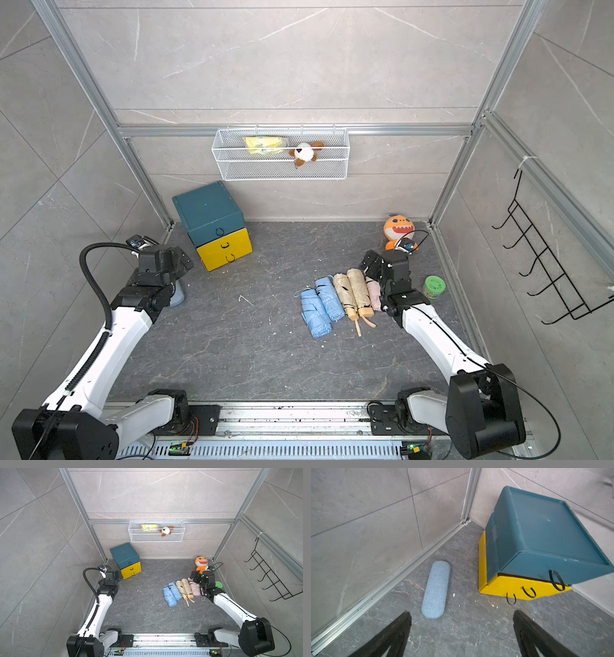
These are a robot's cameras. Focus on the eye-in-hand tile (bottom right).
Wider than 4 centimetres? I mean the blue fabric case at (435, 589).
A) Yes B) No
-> A)
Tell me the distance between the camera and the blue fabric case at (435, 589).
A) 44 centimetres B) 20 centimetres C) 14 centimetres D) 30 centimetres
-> D)
